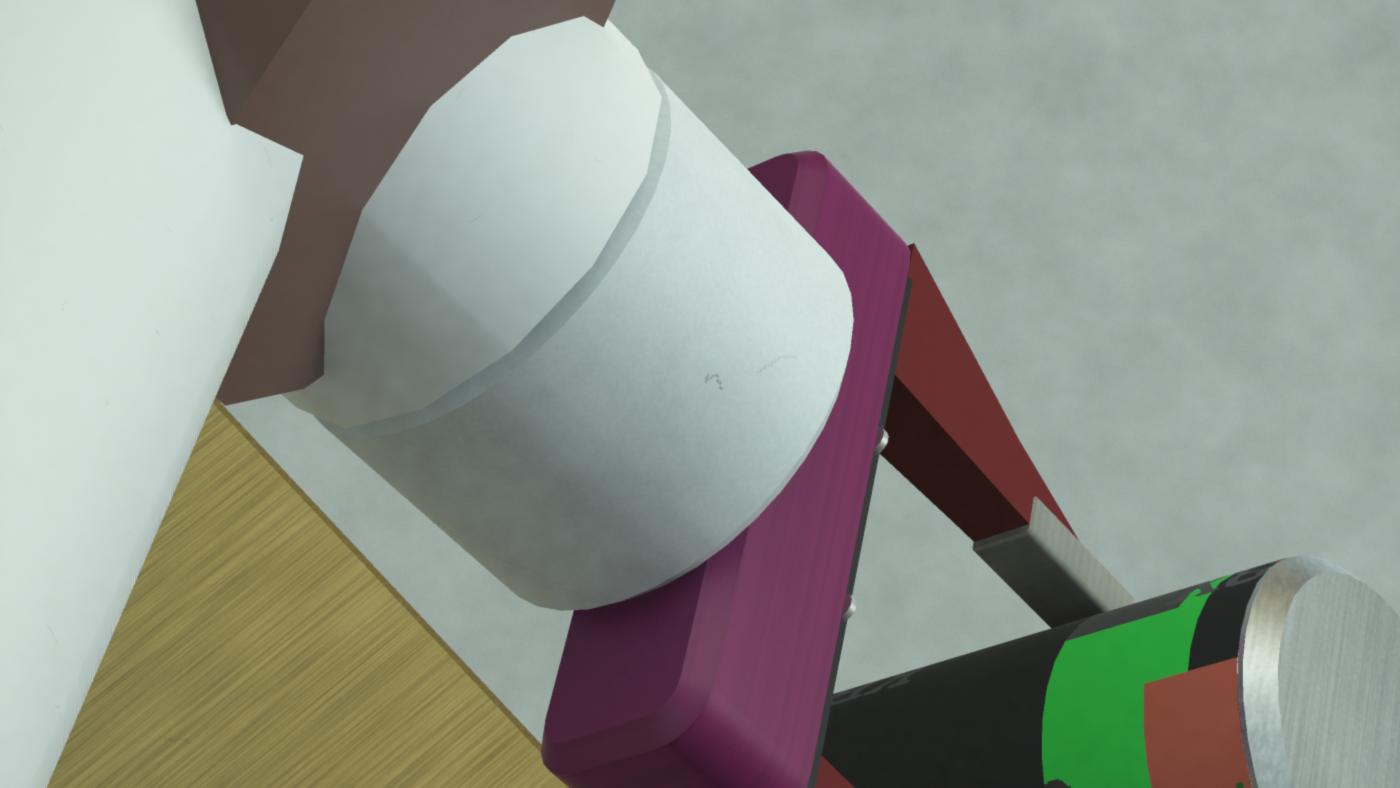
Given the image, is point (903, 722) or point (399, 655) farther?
point (399, 655)

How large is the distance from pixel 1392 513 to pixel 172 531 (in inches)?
37.88

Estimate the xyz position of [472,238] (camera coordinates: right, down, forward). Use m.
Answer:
(-0.031, -0.021, 0.439)

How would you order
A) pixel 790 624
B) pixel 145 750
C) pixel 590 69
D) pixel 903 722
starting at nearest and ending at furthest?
pixel 590 69 < pixel 790 624 < pixel 903 722 < pixel 145 750

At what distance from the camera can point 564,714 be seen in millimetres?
477

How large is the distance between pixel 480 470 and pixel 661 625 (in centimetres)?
3.7

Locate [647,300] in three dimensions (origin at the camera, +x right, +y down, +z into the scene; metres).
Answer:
(-0.007, -0.013, 0.455)

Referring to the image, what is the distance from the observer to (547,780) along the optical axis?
2.583 feet

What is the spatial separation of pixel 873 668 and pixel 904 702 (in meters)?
1.047

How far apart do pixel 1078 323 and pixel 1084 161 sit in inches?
3.84

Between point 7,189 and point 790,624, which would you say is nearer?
point 7,189

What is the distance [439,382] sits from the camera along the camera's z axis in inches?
17.74

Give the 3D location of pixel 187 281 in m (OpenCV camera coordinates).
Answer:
(-0.059, -0.013, 0.372)

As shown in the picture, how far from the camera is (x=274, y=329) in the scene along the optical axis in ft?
1.412

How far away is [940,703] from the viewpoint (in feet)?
1.836

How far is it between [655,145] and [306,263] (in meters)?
0.060

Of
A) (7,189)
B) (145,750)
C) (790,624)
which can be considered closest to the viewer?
(7,189)

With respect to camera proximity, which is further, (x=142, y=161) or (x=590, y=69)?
(x=590, y=69)

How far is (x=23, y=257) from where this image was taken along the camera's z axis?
34.8 centimetres

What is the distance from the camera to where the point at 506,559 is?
0.481 metres

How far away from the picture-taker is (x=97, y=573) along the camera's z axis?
0.349 metres

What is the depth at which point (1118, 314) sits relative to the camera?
5.565 feet

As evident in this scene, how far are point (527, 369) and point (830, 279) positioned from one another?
0.059 meters
